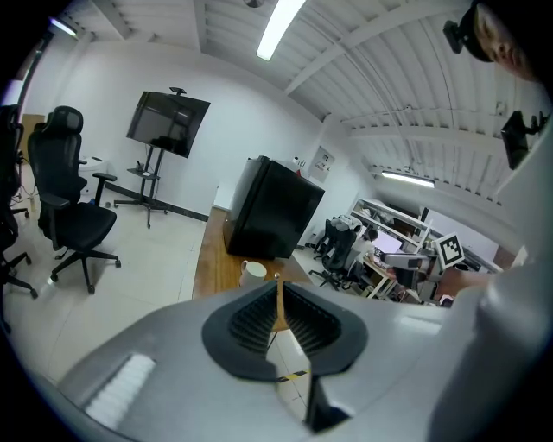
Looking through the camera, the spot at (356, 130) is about two hundred fifteen centimetres away.
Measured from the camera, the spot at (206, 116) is one hundred fifty-five centimetres away.
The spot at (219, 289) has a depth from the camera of forty centimetres.
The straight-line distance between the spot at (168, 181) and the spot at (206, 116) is one hundred twenty centimetres.
